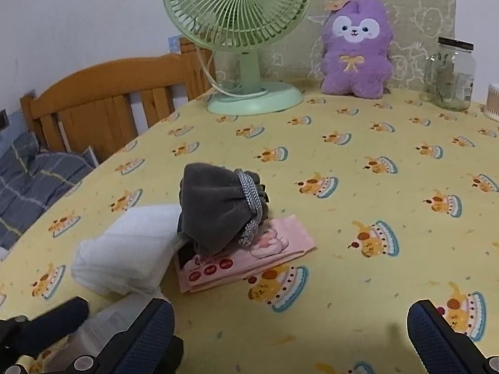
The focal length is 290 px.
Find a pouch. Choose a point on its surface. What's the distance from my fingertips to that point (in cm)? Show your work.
Where the fingertips would meet: at (292, 300), depth ≈ 12.9 cm
Pouch: at (221, 214), depth ≈ 16.5 cm
Ahead = object depth - fingertip depth = 16.5 - 12.9 = 3.6 cm
Right of the fingertips ≈ -4.1 cm
Down from the fingertips ≈ -4.0 cm
Straight-line distance = √(ahead² + right² + down²) = √(3.6² + (-4.1)² + (-4.0)²) = 6.8 cm
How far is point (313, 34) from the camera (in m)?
0.533
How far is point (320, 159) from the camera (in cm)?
29.8
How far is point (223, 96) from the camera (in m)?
0.462
